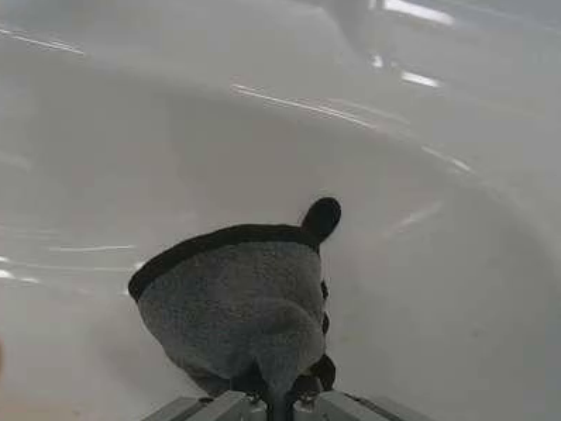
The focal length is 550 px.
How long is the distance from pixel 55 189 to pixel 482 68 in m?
0.224

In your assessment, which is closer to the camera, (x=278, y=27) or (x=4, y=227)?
(x=4, y=227)

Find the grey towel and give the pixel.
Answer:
(233, 303)

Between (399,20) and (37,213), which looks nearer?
(37,213)

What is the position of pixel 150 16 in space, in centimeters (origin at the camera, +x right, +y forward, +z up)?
(-6.2, 26.5, 9.2)

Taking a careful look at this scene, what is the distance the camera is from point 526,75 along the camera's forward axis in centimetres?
30.8

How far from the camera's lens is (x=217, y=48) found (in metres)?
0.264

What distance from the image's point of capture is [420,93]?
284 mm

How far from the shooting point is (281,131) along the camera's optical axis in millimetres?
252

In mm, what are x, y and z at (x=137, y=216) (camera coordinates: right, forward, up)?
(-69, 261, -3)

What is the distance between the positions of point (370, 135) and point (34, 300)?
0.179 metres

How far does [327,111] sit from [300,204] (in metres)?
0.044

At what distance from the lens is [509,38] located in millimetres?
305

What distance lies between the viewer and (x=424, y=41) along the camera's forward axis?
0.971ft

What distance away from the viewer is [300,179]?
0.258m

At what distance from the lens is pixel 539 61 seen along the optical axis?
31.0 cm
